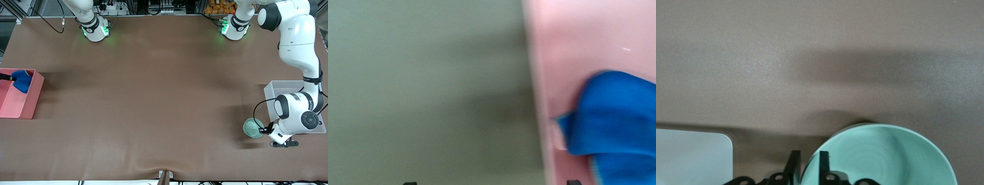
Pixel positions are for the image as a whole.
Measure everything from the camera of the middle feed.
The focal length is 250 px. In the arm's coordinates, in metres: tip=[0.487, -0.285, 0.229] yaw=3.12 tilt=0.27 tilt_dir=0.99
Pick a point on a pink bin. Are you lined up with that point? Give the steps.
Pink bin: at (612, 33)
Where the gripper would land: (523, 80)
Error right in the image: about 0.121 m
Error up in the image: about 0.070 m
Image right, in the arm's axes = (cos(yaw), sin(yaw)) = (cos(3.12), sin(3.12)) = (-1.000, 0.022)
Image up, in the arm's axes = (-sin(yaw), cos(yaw)) = (-0.022, -1.000)
Move = error right * image right + error up * image up = 0.121 * (-1.000, 0.022) + 0.070 * (-0.022, -1.000) = (-0.123, -0.067) m
Goal = tip + move = (0.487, -0.285) + (-0.123, -0.067) = (0.364, -0.352) m
Length of the move = sqrt((-0.123)^2 + (-0.067)^2) = 0.140 m
Lined up (within 0.02 m)? 0.140 >= 0.02, so no
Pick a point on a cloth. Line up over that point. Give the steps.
Cloth: at (626, 138)
Where the gripper would land: (523, 80)
Error right in the image: about 0.132 m
Error up in the image: about -0.046 m
Image right, in the arm's axes = (cos(yaw), sin(yaw)) = (cos(3.12), sin(3.12)) = (-1.000, 0.022)
Image up, in the arm's axes = (-sin(yaw), cos(yaw)) = (-0.022, -1.000)
Move = error right * image right + error up * image up = 0.132 * (-1.000, 0.022) + (-0.046) * (-0.022, -1.000) = (-0.131, 0.049) m
Goal = tip + move = (0.487, -0.285) + (-0.131, 0.049) = (0.356, -0.236) m
Length of the move = sqrt((-0.131)^2 + 0.049^2) = 0.140 m
Already lined up (within 0.02 m)? 0.140 >= 0.02, so no
